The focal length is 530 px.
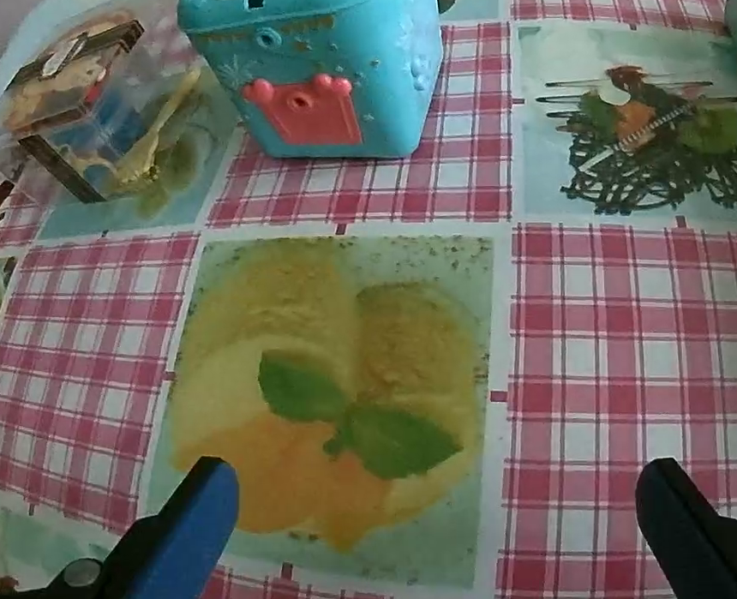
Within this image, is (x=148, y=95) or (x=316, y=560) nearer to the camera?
(x=316, y=560)

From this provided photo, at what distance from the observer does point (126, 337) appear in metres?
0.201

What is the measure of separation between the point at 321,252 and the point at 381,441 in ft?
0.242

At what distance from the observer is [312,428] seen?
0.164m

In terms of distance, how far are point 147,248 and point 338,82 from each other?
0.373ft

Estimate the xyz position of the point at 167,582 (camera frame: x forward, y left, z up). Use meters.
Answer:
(0.077, 0.036, -0.048)

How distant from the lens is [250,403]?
0.173m

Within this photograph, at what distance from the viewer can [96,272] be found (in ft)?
0.729

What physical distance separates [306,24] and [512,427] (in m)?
0.135

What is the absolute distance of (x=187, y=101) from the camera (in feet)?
0.865

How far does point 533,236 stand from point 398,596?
0.125 meters

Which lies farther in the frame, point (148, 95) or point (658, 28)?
point (148, 95)

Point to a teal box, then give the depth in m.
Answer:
(317, 22), 0.140 m

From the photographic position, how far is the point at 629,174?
0.577 feet

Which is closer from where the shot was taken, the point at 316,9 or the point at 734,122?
the point at 316,9

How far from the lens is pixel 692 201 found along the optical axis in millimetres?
164

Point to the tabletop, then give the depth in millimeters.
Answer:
(651, 331), 149 millimeters

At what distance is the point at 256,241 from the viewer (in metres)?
0.203

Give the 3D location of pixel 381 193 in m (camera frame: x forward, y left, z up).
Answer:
(0.199, -0.005, 0.041)
